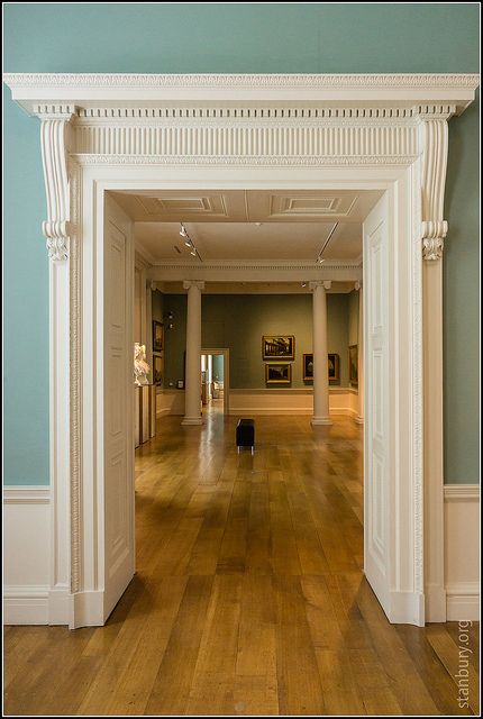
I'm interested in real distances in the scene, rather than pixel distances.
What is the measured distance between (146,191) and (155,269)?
10689 millimetres

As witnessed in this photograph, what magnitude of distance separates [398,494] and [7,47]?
4.16m

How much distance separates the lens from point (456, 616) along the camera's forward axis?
12.1ft

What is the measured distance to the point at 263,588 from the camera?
4.25 m

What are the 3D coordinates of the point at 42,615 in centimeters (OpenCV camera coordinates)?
(-138, 177, 368)

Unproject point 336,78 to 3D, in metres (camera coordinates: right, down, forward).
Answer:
(0.61, -1.82, 3.43)

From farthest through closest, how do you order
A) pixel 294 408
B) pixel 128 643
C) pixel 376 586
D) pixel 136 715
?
pixel 294 408, pixel 376 586, pixel 128 643, pixel 136 715

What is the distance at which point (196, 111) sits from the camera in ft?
11.9

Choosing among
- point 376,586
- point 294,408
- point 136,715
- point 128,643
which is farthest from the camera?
point 294,408

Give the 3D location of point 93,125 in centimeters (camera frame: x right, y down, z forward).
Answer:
(-101, -161, 364)

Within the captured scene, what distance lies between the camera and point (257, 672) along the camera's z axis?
9.99ft

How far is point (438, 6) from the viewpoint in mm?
3734

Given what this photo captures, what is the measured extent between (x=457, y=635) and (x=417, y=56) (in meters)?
3.94

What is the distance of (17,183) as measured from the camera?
3.70m

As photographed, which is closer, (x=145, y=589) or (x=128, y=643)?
(x=128, y=643)

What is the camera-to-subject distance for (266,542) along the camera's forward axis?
533cm

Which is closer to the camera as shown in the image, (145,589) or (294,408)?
(145,589)

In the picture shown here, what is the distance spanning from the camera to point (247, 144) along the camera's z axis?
3686mm

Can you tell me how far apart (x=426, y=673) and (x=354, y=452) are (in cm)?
795

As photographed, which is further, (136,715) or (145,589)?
(145,589)

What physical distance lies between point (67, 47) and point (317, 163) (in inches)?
75.8

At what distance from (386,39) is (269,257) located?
9.91 m

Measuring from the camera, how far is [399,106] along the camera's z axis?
11.8 ft
